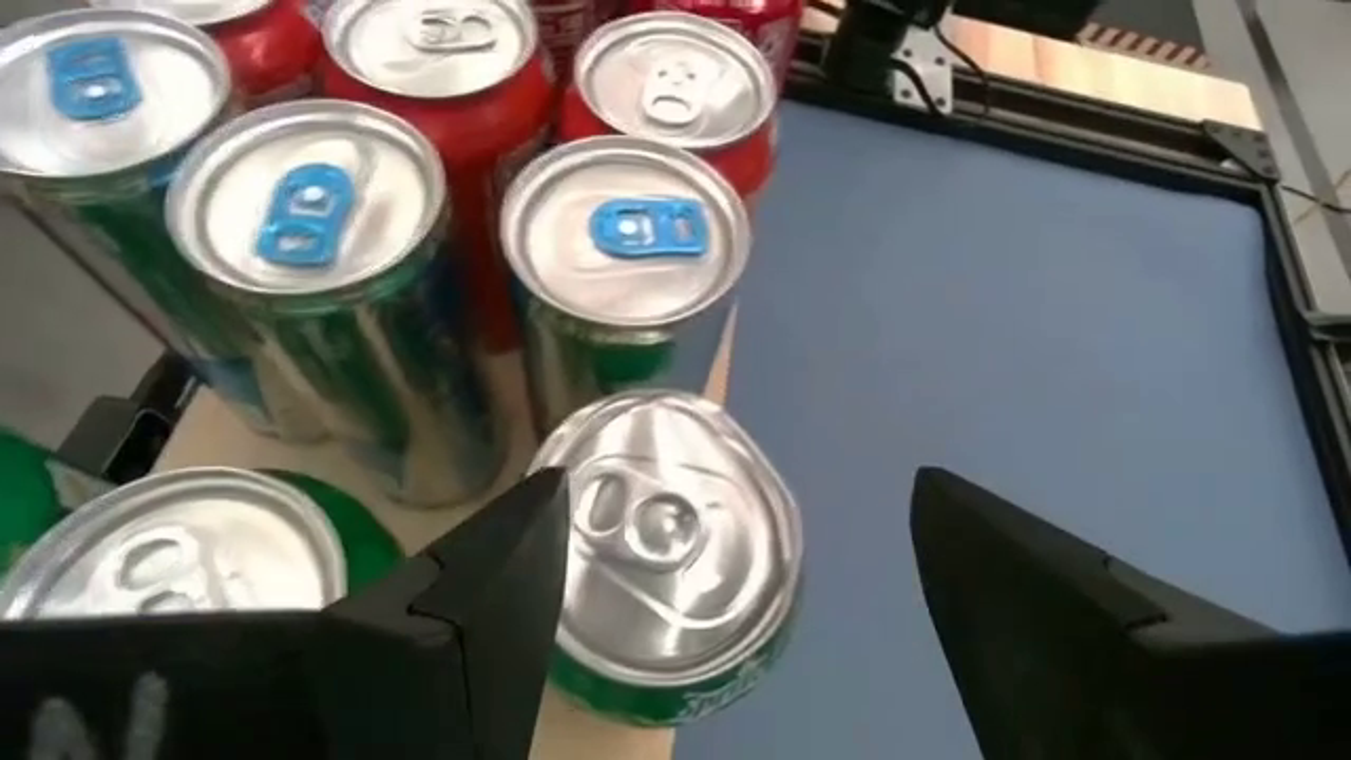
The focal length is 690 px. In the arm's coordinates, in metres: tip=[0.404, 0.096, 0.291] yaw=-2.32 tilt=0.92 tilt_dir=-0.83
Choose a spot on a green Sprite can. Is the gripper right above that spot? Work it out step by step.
Green Sprite can: at (687, 520)
Going straight down, the gripper lands at: (747, 500)
Gap right in the picture ≈ -0.010 m
Gap up in the picture ≈ -0.004 m
Picture right, in the arm's axes = (cos(yaw), sin(yaw)) = (cos(-2.32), sin(-2.32)) = (-0.681, -0.732)
Picture up, in the arm's axes = (-sin(yaw), cos(yaw)) = (0.732, -0.681)
Move = gap right × picture right + gap up × picture up = -0.010 × (-0.681, -0.732) + (-0.004) × (0.732, -0.681) = (0.004, 0.010) m
Target = tip + move = (0.404, 0.096) + (0.004, 0.010) = (0.408, 0.106) m
Distance to move = √(0.004² + 0.010²) = 0.011 m
Lined up (within 0.02 m)? 0.011 < 0.02, so yes
